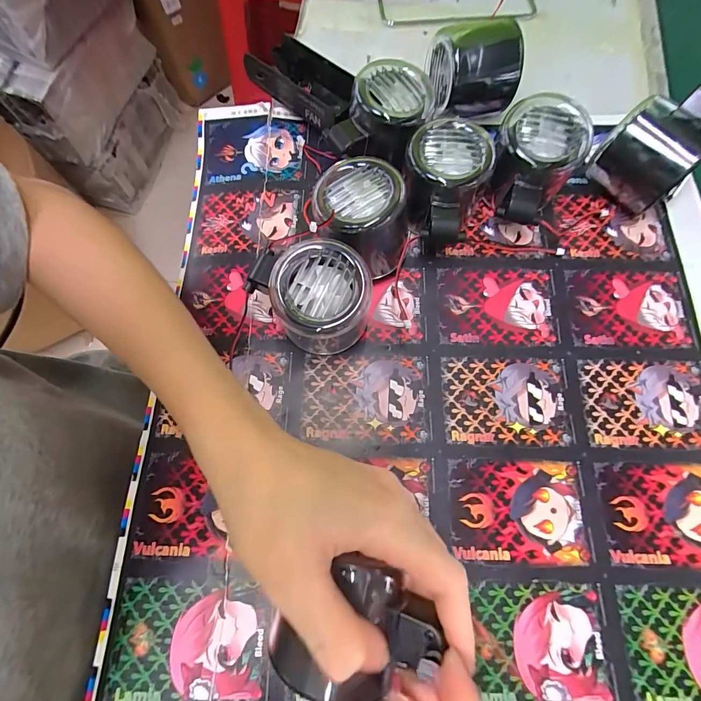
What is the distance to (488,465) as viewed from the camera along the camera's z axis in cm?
22.4

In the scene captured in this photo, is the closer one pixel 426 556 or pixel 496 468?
pixel 426 556

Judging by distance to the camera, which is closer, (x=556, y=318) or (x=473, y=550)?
(x=473, y=550)

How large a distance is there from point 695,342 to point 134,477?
0.374 metres

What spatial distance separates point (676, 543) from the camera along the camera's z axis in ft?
0.693

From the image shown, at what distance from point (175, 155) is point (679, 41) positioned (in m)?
1.483

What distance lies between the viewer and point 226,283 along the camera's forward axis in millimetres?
260

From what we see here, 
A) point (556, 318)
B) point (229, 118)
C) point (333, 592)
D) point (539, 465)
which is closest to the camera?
point (333, 592)

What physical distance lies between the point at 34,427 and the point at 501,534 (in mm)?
261

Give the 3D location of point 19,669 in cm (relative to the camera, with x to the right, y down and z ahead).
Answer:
(-14.2, 13.6, 15.5)

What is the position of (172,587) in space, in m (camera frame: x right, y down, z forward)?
(-0.098, 0.130, 0.199)

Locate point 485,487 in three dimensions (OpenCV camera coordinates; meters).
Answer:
(0.082, 0.084, 0.220)

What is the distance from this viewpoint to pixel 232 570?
7.97 inches

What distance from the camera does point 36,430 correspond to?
0.185 m

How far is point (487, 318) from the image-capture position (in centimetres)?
25.2

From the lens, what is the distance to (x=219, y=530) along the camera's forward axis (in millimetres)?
208

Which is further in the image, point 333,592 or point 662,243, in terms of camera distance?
point 662,243

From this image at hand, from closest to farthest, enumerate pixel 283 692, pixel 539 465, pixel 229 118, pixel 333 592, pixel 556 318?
pixel 333 592 < pixel 283 692 < pixel 539 465 < pixel 556 318 < pixel 229 118

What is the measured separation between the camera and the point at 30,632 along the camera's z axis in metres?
0.161

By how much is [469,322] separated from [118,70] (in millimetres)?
1360

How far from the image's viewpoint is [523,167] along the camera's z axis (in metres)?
0.241

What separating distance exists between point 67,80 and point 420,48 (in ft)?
3.137

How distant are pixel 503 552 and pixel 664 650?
93mm
